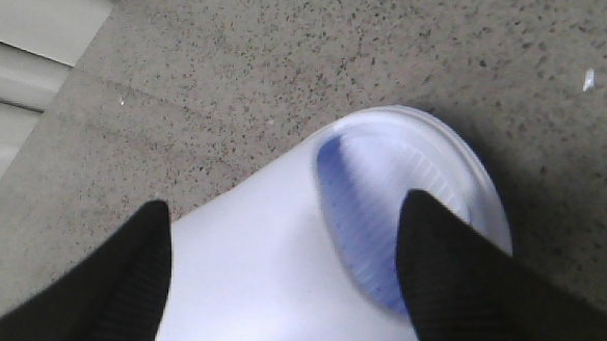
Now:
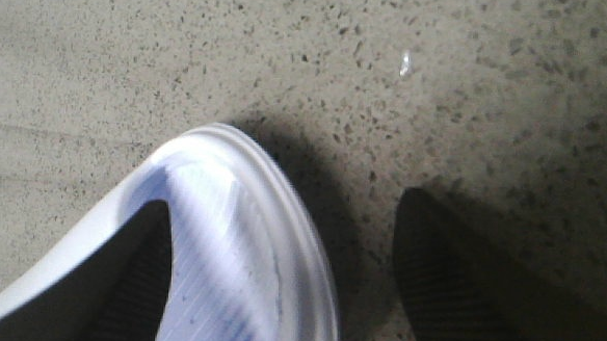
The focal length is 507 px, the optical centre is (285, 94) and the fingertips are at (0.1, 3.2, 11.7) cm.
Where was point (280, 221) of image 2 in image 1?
[477, 193]
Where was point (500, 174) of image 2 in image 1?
out of view
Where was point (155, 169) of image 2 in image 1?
[334, 136]
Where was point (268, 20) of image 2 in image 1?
[447, 26]
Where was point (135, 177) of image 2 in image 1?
[319, 138]
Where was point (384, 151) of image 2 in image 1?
[557, 150]
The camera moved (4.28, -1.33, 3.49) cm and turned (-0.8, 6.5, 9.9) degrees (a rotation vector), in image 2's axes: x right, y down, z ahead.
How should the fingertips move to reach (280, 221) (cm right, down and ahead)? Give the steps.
Match in image 1: (477, 193)
Lens distortion: small
Corrected for the turn = (477, 193) rotated by (0.8, -6.5, -9.9) degrees = (426, 154)
Shift in x = 426 - 280 = 146 px
Pixels from centre = 426 - 285 = 141 px
Depth = (focal length * move right - pixels from centre * move ahead) / shift = (507 * 4.28 - 141 * 3.49) / 146 = (2169.96 - 492.09) / 146 = 1677.87 / 146 = 11.5 cm
Right of the camera = (x - centre x) * depth / focal length = (280 - 285) * 11.5 / 507 = -0.1 cm
Down from the camera = (y - centre y) * depth / focal length = (221 - 94) * 11.5 / 507 = 2.9 cm
Offset = (right, down, depth) - fingertips = (-0.1, 2.9, 11.5) - (0.1, 3.2, 11.7) = (-0.2, -0.3, -0.2) cm
If I closed now, would that point be between the fingertips? yes
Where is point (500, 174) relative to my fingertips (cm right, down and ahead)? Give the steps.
Match in image 1: out of view, so can't triangulate
Estimated depth ≈ 11.6 cm
Right of the camera = (x - centre x) * depth / focal length = (500 - 285) * 11.6 / 507 = 4.9 cm
Down from the camera = (y - centre y) * depth / focal length = (174 - 94) * 11.6 / 507 = 1.8 cm
Offset = (right, down, depth) - fingertips = (4.9, 1.8, 11.6) - (0.1, 3.2, 11.7) = (4.8, -1.4, -0.1) cm
If I closed now, would that point be between the fingertips? maybe
